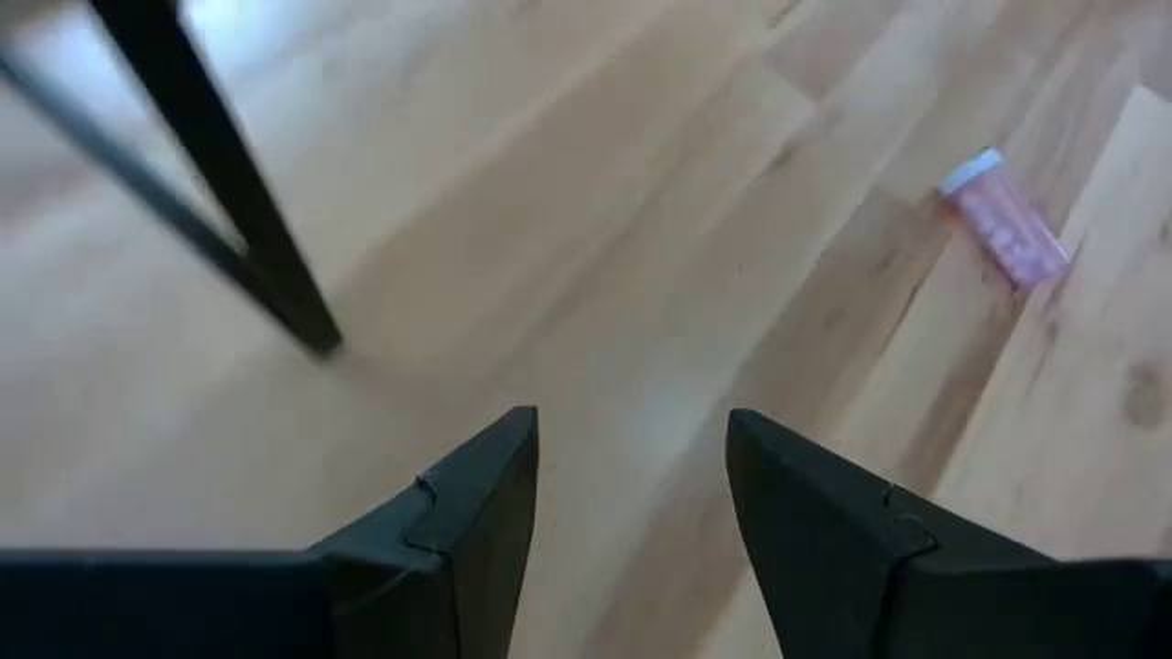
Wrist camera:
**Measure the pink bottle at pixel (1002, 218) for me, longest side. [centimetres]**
approximately 6.5 centimetres

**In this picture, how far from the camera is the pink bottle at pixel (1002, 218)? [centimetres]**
approximately 27.0 centimetres

